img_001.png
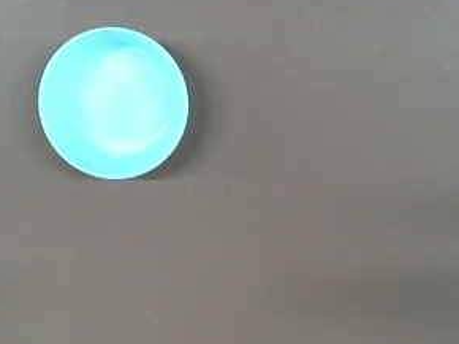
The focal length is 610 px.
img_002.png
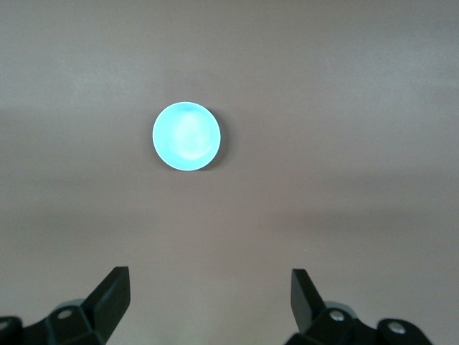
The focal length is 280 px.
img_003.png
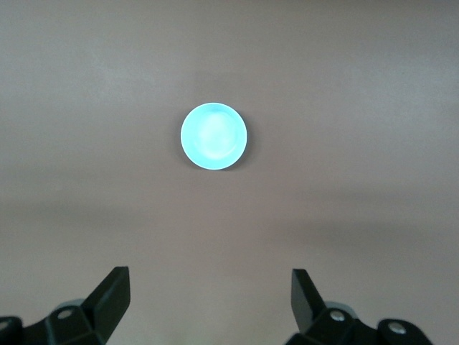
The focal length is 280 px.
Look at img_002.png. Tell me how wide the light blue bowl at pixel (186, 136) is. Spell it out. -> twelve centimetres
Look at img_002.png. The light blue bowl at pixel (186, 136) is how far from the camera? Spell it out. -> fifty-three centimetres
